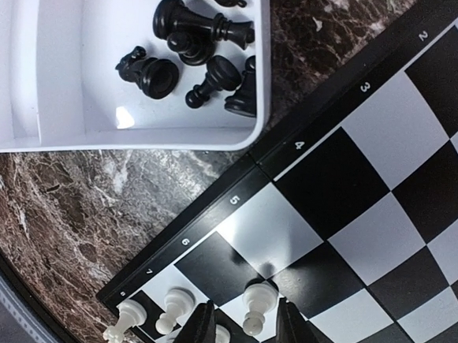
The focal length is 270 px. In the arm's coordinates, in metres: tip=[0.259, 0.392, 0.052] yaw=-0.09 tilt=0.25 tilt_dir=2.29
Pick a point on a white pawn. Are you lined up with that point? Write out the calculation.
White pawn: pixel (258, 303)
Spot straight below the gripper: (255, 280)
Offset right in the picture ≈ 0.003 m
Offset up in the picture ≈ -0.009 m
Picture right, in the arm's axes = (cos(yaw), sin(yaw)) = (cos(-0.09), sin(-0.09)) = (0.996, -0.090)
Picture up, in the arm's axes = (-sin(yaw), cos(yaw)) = (0.090, 0.996)
Move = offset right × picture right + offset up × picture up = 0.003 × (0.996, -0.090) + (-0.009) × (0.090, 0.996) = (0.002, -0.009) m
New position = tip + move = (0.259, 0.392) + (0.002, -0.009) = (0.261, 0.383) m
Length of the move = √(0.002² + (-0.009)²) = 0.009 m
Lined up (within 0.02 m)? 0.009 < 0.02, so yes
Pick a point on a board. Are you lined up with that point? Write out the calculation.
Board: pixel (394, 144)
Spot straight below the gripper: (255, 280)
Offset right in the picture ≈ 0.052 m
Offset up in the picture ≈ 0.062 m
Picture right, in the arm's axes = (cos(yaw), sin(yaw)) = (cos(-0.09), sin(-0.09)) = (0.996, -0.090)
Picture up, in the arm's axes = (-sin(yaw), cos(yaw)) = (0.090, 0.996)
Move = offset right × picture right + offset up × picture up = 0.052 × (0.996, -0.090) + 0.062 × (0.090, 0.996) = (0.057, 0.057) m
New position = tip + move = (0.259, 0.392) + (0.057, 0.057) = (0.316, 0.449) m
Length of the move = √(0.057² + 0.057²) = 0.081 m
Lined up (within 0.02 m)? 0.081 ≥ 0.02, so no
